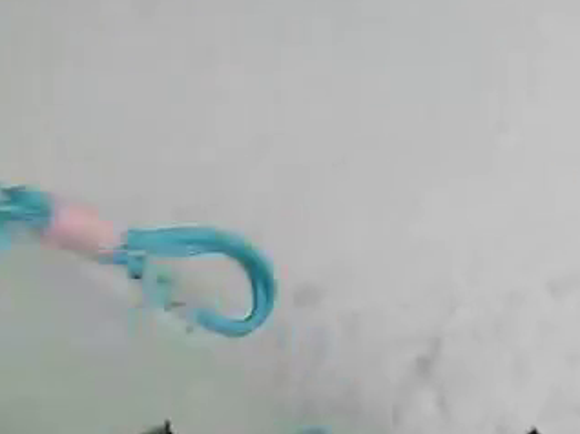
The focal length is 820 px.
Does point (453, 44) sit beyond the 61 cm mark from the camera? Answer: nope
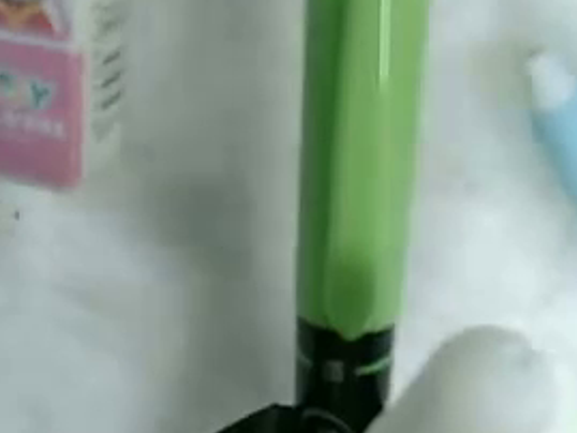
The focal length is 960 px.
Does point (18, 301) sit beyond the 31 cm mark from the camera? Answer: nope
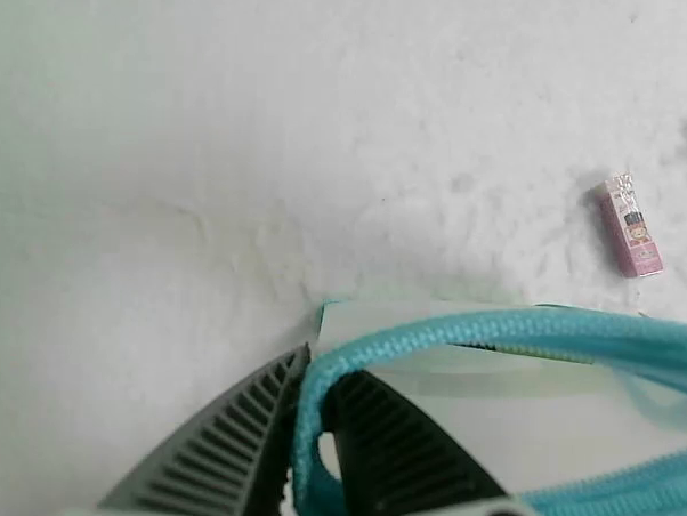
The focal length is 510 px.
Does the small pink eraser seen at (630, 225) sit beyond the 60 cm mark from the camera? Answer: nope
